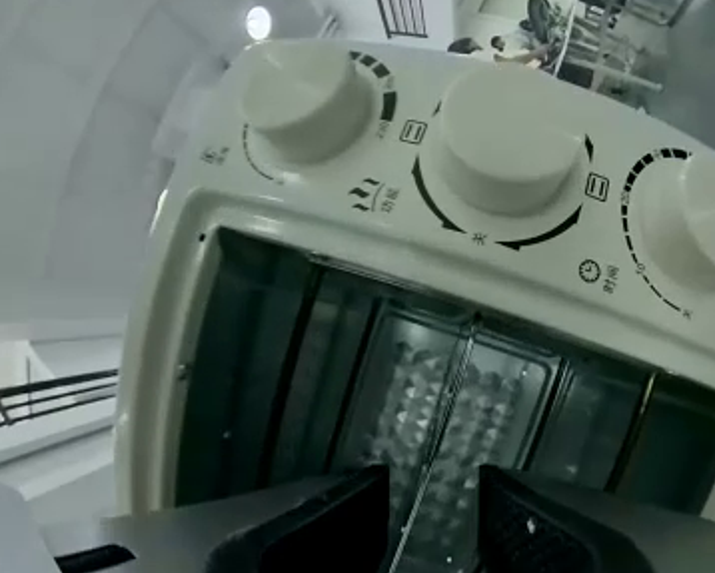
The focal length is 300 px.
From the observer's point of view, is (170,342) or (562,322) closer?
(562,322)

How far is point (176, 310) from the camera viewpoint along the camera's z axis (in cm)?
10.8

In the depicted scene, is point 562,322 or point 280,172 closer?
point 562,322

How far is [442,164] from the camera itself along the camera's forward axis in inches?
2.90

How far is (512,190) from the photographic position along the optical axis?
0.208 feet

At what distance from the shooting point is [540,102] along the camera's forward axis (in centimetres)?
6.2

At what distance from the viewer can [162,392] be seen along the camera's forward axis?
0.348 feet

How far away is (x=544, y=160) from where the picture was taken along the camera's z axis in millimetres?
59

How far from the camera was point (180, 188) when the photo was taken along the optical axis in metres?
0.11

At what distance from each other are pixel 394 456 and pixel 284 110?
32.3 cm

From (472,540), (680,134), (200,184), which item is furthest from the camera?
(472,540)

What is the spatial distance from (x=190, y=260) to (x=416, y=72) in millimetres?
98

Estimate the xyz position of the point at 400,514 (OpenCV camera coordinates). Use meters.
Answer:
(0.038, 0.258, 0.285)

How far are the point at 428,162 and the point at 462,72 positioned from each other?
0.04m

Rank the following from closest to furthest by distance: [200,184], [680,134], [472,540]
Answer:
1. [680,134]
2. [200,184]
3. [472,540]

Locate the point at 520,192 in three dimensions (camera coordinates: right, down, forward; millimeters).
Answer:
(37, -23, 64)

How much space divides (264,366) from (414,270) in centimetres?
9.8

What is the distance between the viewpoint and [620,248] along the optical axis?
0.06 meters

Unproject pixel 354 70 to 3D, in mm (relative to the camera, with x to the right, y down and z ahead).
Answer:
(-3, -62, 80)

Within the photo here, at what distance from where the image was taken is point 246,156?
0.325ft

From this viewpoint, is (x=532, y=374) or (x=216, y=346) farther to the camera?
(x=532, y=374)

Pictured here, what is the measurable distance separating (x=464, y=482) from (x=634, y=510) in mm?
280

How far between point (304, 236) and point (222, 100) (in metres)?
0.07
